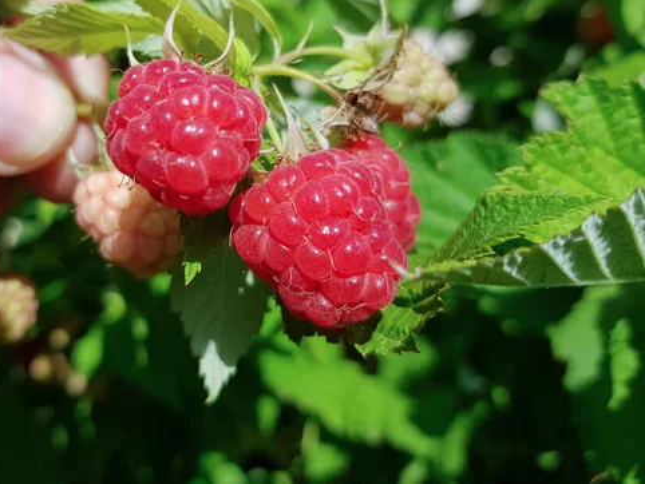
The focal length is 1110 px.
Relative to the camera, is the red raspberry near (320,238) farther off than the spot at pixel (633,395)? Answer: nope
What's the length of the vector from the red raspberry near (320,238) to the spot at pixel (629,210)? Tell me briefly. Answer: Estimated: 36mm.
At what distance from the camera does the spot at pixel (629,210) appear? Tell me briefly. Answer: 126mm.
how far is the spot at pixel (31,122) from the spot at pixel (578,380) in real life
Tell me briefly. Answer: roughly 94mm
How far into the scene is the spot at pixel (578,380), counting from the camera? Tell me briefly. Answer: Roughly 173mm.
